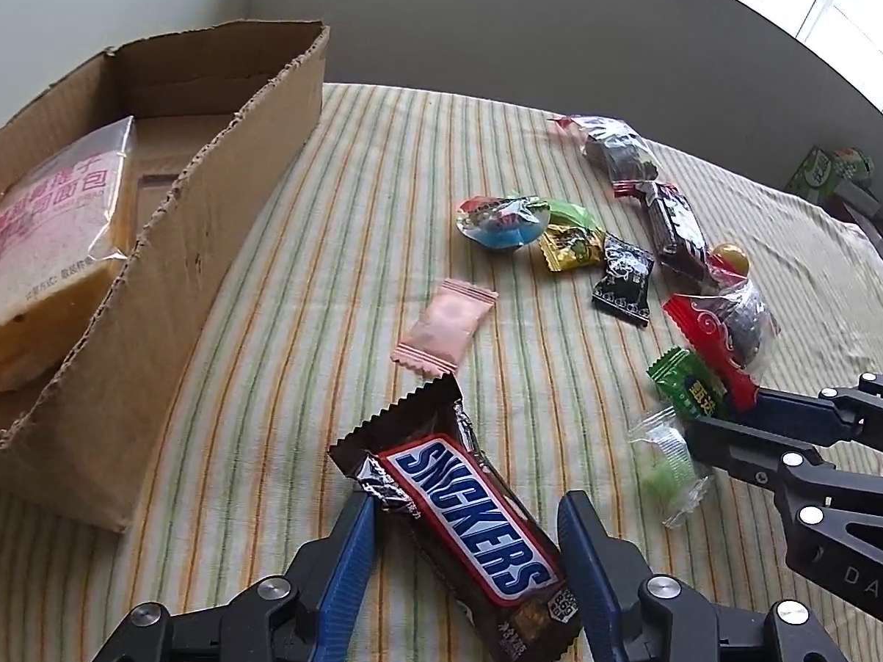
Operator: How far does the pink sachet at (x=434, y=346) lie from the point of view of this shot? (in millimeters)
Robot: 158
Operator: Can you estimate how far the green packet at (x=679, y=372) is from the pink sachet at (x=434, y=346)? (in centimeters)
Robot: 9.7
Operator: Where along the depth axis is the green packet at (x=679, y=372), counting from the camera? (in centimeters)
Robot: 16.7
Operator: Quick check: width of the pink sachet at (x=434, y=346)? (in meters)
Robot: 0.020
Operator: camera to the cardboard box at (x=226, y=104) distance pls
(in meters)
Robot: 0.215
